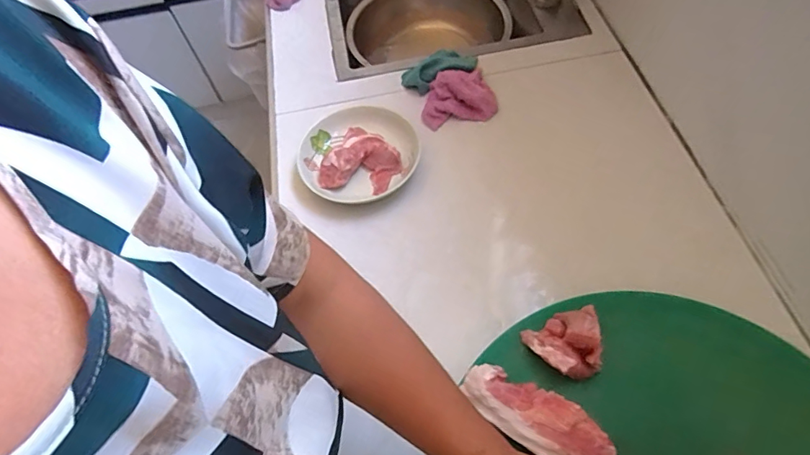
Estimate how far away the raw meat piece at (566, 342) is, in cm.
52.0
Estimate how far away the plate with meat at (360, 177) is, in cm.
73.4
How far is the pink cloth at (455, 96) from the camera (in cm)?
78.6
